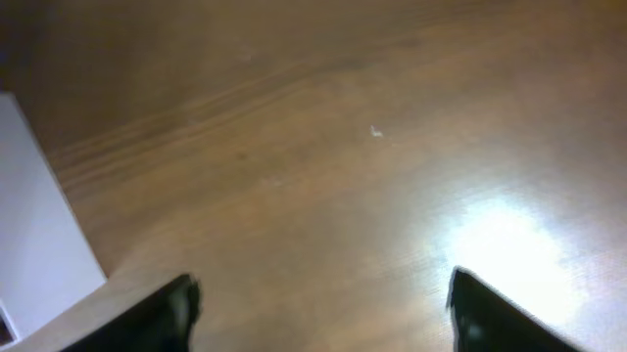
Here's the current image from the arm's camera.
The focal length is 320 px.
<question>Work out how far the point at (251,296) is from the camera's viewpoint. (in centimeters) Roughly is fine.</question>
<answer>30 centimeters</answer>
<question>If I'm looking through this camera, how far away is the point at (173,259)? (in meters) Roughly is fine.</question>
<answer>0.30 meters</answer>
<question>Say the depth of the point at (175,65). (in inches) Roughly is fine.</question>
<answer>11 inches</answer>
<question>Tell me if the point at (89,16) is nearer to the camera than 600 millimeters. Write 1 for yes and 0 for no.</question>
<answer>1</answer>
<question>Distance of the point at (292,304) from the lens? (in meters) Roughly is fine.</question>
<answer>0.31 meters</answer>
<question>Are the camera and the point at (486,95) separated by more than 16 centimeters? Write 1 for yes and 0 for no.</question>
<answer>1</answer>
